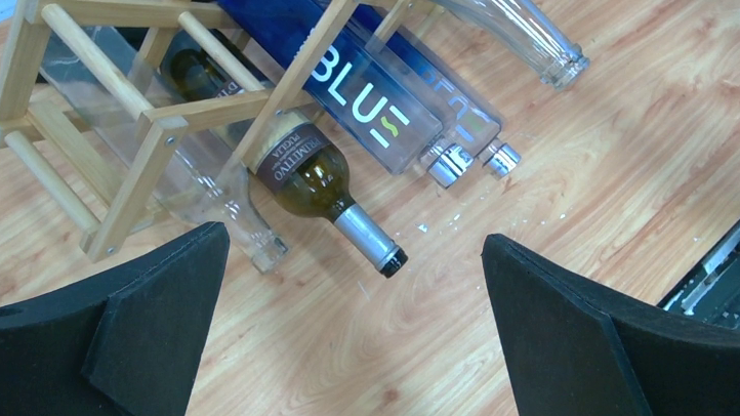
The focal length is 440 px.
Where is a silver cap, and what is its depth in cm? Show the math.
Position in the image: (454, 161)
Edges: (435, 180), (465, 150)
Apparent span = √((465 - 435)² + (180 - 150)²) = 42 px
Physical span ≈ 3.2 cm
Distance from the camera = focal length · physical span / apparent span = 440 · 3.2 / 42 = 33.5 cm
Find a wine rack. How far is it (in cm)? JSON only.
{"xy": [26, 122], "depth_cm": 31.5}
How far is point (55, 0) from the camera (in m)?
0.26
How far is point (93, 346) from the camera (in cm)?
7.6
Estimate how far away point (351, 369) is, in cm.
43.7
